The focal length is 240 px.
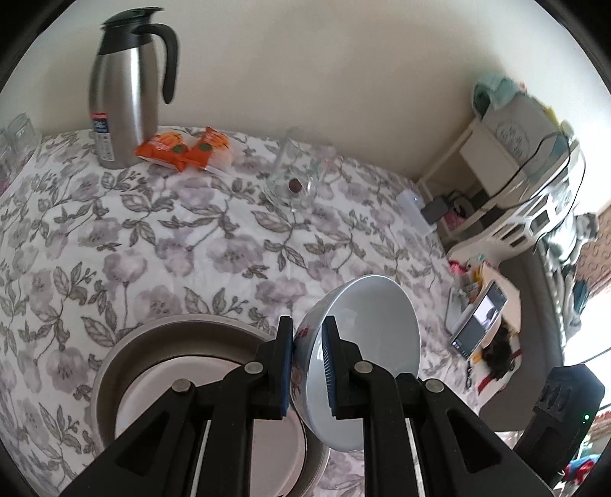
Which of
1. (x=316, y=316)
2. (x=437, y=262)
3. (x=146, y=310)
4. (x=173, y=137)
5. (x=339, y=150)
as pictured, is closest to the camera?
(x=316, y=316)

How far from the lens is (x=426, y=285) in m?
0.424

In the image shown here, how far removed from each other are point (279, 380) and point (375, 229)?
0.400 meters

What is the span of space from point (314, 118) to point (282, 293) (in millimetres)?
392

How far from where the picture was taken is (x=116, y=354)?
0.477 ft

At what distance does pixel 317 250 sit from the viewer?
1.155ft

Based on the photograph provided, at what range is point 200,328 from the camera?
7.76 inches

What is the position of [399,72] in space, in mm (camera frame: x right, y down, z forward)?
(206, -411, 350)

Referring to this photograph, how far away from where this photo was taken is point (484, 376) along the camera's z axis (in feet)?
1.287

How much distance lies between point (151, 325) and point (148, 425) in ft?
0.525

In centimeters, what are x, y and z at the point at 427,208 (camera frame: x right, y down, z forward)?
(27.4, -12.1, 46.2)

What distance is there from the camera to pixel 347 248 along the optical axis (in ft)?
1.265

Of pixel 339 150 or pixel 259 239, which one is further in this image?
pixel 339 150

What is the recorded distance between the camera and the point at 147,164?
31.2cm

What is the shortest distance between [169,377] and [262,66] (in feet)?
1.650

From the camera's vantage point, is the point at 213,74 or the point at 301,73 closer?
the point at 213,74

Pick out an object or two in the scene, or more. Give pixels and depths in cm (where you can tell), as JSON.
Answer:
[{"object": "power strip", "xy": [414, 210], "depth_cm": 48.7}, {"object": "glass mug", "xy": [301, 172]}, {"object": "pinkish plate", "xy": [170, 376]}, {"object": "round metal basin", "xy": [114, 367]}, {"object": "pale blue bowl", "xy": [366, 344], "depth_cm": 17.9}, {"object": "lit phone", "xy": [477, 325], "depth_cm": 35.8}]

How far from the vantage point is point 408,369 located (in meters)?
0.160
